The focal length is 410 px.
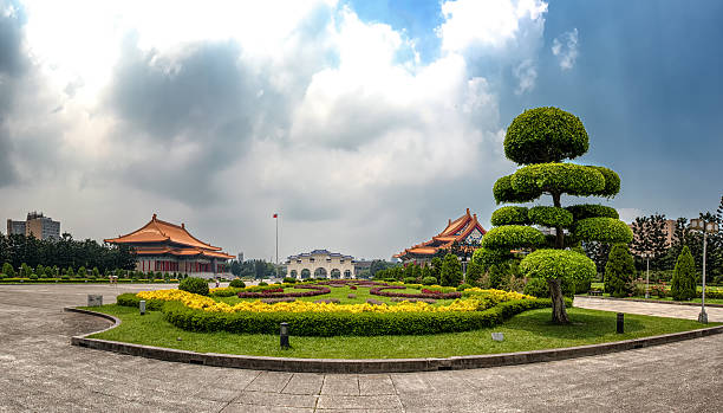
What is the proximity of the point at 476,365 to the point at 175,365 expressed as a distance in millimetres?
5577

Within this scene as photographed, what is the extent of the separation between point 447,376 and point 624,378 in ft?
9.75

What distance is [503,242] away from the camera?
37.1ft

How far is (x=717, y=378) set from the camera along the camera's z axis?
6.86 m

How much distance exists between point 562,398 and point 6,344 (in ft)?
36.4

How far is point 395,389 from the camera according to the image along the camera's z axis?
618cm

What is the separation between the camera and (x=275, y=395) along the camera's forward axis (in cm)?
588

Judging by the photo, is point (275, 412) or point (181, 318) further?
point (181, 318)

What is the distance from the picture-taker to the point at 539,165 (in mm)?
11164

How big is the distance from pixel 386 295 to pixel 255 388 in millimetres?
15894

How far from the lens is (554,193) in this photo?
39.6 feet

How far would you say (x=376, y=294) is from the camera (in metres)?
22.6

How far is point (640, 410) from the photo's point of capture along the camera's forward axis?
5.32 meters

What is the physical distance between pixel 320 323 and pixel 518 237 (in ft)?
19.2

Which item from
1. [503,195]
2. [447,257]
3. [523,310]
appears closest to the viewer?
[503,195]

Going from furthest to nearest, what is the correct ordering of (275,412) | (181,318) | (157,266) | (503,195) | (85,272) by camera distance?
1. (157,266)
2. (85,272)
3. (503,195)
4. (181,318)
5. (275,412)

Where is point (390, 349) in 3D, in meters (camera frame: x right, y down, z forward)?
(0.59, 2.93, 8.34)

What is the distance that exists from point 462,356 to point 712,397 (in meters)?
3.59

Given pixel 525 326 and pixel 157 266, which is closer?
pixel 525 326

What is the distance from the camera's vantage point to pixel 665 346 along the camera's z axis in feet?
32.1

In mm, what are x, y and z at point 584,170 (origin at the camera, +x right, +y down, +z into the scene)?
(6035, -960, 11023)

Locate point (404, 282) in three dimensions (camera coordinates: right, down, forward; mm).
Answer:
(3962, 6947, 37375)

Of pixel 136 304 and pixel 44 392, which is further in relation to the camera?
pixel 136 304
